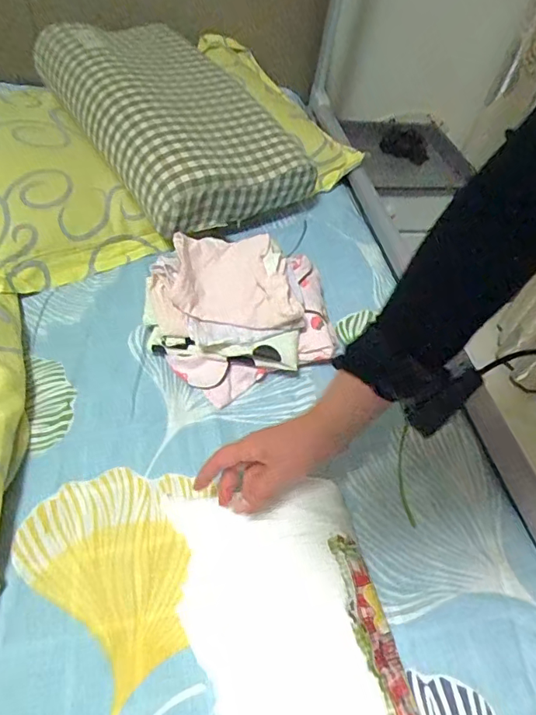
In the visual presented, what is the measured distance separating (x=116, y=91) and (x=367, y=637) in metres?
0.819

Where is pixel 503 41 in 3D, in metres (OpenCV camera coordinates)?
(0.681, -0.912, 1.409)

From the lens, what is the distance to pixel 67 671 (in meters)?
0.419

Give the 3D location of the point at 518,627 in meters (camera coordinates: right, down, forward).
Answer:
(0.235, 0.254, 0.459)

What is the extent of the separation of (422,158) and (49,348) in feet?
3.769

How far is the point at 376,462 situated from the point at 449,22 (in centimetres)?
128.7

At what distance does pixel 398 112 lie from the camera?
1366mm

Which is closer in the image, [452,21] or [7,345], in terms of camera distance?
[7,345]

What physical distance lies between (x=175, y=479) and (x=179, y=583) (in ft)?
0.346

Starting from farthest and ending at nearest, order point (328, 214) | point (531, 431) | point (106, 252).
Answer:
point (531, 431)
point (328, 214)
point (106, 252)

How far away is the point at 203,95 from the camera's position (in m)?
0.816

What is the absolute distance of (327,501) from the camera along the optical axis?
19.20 inches

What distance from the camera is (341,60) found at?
109.9 centimetres

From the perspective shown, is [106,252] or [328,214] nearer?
[106,252]

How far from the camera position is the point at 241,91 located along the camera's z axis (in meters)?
0.844

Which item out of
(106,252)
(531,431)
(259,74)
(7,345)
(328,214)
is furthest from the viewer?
(531,431)

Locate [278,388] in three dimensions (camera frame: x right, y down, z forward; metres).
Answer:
(0.014, 0.041, 0.634)

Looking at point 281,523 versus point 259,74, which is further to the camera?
point 259,74

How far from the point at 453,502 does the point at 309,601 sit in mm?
210

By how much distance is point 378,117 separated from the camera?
1.326 metres

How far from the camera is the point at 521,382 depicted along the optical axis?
126.6cm

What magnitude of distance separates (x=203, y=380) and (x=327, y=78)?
0.823m

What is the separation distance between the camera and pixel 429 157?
4.446 feet
